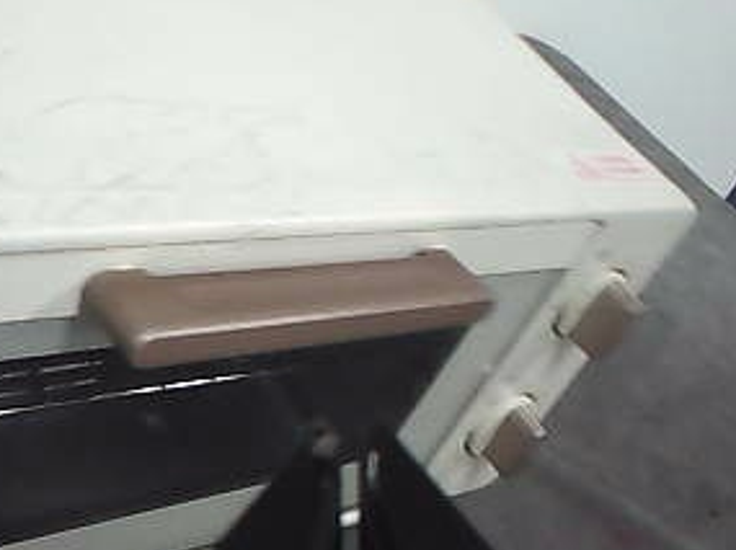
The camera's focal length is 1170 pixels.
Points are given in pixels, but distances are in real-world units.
spatial distance point (409, 130) to point (117, 135): 0.123 metres
point (530, 179) to point (112, 233) dist: 0.185 metres
handle position in the image: (285, 305)
point (703, 140)/the oven at (73, 228) farther from lens: point (703, 140)
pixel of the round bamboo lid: not in frame
